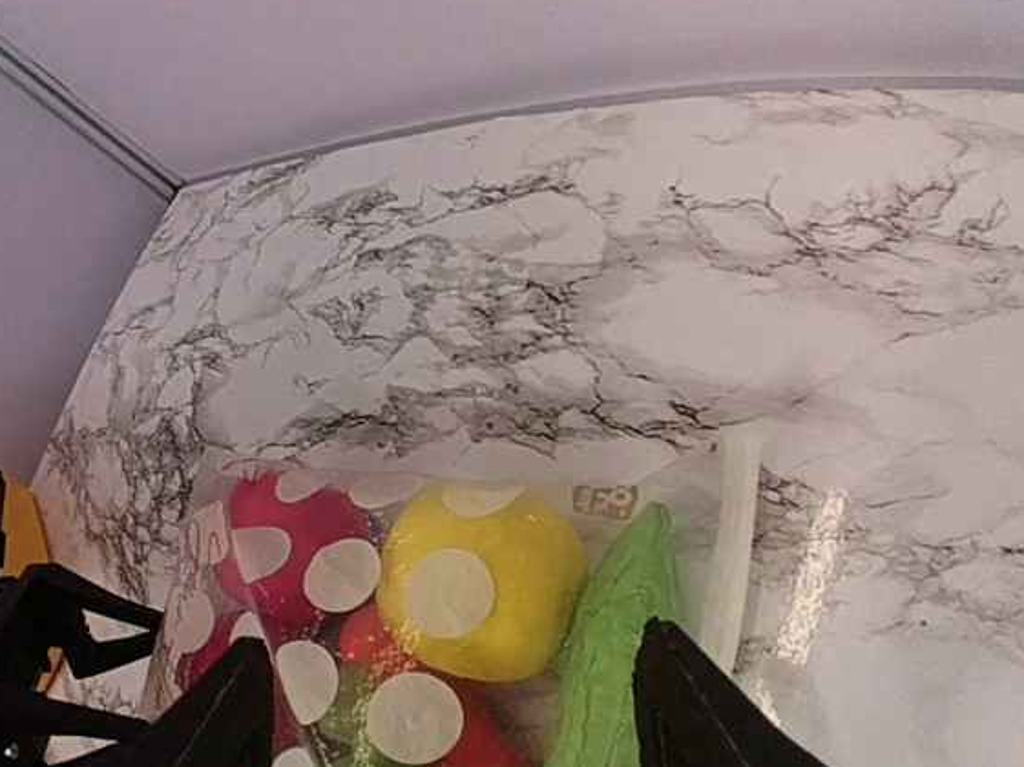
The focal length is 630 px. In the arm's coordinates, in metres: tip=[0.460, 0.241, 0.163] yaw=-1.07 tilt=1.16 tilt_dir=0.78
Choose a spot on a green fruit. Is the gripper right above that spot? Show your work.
Green fruit: at (632, 587)
Where the gripper would land: (637, 688)
Offset right in the image ~ 0.001 m
Offset up in the image ~ 0.035 m
Image right, in the arm's axes = (cos(yaw), sin(yaw)) = (cos(-1.07), sin(-1.07)) = (0.480, -0.877)
Image up, in the arm's axes = (-sin(yaw), cos(yaw)) = (0.877, 0.480)
Move = offset right * image right + offset up * image up = 0.001 * (0.480, -0.877) + 0.035 * (0.877, 0.480) = (0.031, 0.016) m
Goal = tip + move = (0.460, 0.241) + (0.031, 0.016) = (0.491, 0.257) m
Length of the move = sqrt(0.031**2 + 0.016**2) = 0.035 m
Lined up (within 0.02 m)? 0.035 >= 0.02, so no
